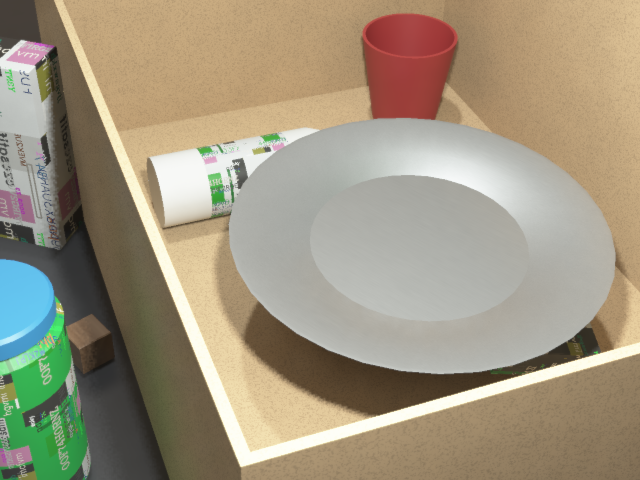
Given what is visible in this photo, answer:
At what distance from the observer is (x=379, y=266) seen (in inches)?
27.80

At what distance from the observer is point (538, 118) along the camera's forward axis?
915 millimetres

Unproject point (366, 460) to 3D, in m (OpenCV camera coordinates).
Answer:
(0.020, 0.093, 0.439)

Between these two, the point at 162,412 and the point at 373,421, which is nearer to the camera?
the point at 373,421

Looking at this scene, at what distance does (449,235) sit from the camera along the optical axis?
733mm

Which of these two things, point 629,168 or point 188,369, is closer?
point 188,369

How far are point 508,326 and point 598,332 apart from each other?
0.159 meters

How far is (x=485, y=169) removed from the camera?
0.782 metres

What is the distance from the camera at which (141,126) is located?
1000 millimetres

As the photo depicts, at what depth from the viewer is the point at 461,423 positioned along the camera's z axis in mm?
447

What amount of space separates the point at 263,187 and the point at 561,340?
0.239 meters

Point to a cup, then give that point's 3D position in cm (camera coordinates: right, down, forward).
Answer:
(406, 75), at (7.9, -15.0, 95.0)

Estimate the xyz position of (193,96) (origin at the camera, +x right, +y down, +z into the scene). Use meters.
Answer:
(-0.122, -0.138, 1.001)

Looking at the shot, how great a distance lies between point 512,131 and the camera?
0.965 meters

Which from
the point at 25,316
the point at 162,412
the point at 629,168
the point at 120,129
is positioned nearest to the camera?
the point at 25,316

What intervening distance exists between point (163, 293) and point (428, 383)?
0.286m

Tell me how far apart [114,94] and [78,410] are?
0.409 m

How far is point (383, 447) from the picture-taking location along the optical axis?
437mm
